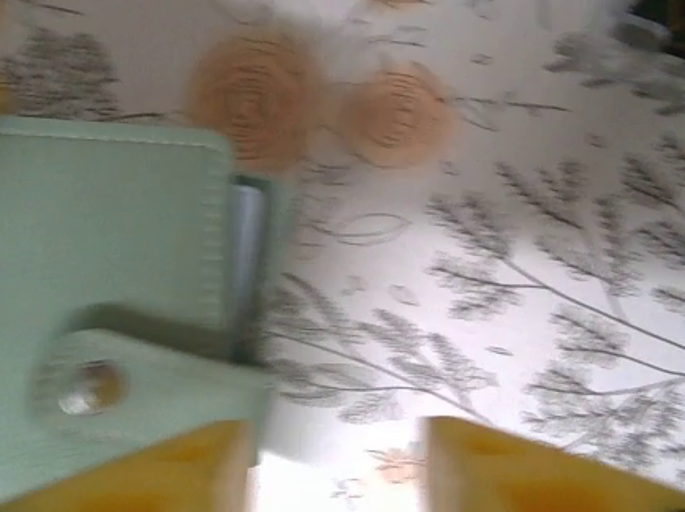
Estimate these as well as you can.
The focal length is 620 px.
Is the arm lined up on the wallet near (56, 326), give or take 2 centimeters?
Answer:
No
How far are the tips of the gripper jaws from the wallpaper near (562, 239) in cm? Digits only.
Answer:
9.4
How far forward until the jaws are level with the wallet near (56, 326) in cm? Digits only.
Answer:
3.0
